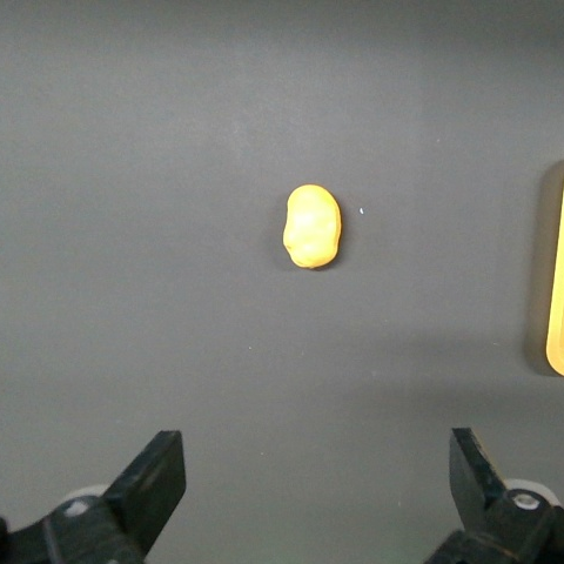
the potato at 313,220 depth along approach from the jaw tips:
36.0 centimetres
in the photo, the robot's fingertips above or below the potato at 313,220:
below
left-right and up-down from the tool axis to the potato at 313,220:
2.8 centimetres left, 10.6 centimetres up
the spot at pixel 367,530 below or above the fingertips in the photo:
below
